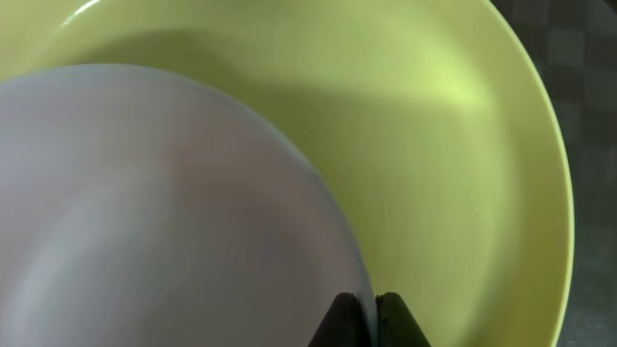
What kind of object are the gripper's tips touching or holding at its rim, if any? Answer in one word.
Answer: Dish
How far would I have to move to get from point x=494, y=268 to the white bowl located at x=128, y=241 in a straight line?
Answer: Roughly 10.5 cm.
need distance point x=133, y=230 to the yellow plate located at x=468, y=118
Answer: It's about 10.3 cm.
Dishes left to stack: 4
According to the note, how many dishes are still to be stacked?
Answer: There are 4 dishes left to stack.
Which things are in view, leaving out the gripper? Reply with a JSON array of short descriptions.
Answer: ["white round dish", "yellow-green round dish", "dark checkered surface"]
I want to know how far the white bowl located at x=128, y=241 is from the camera.
Answer: About 12.9 cm.
Find the depth of the yellow plate located at x=468, y=118.
Answer: Maybe 13.4 cm.
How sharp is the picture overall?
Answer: Soft and somewhat blurry
